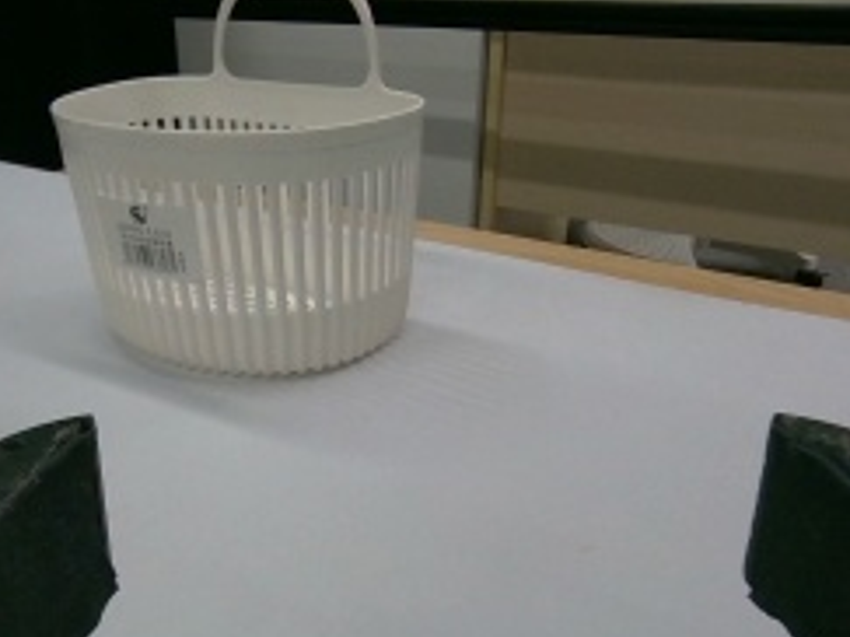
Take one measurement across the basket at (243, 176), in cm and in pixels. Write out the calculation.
Real size ≈ 14.4 cm
Edge pixels: (81, 225), (417, 141)
Size in pixels = √((417 - 81)² + (225 - 141)²) = 346 px
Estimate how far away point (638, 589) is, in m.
0.213
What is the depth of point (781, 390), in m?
0.307
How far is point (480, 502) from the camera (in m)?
0.247
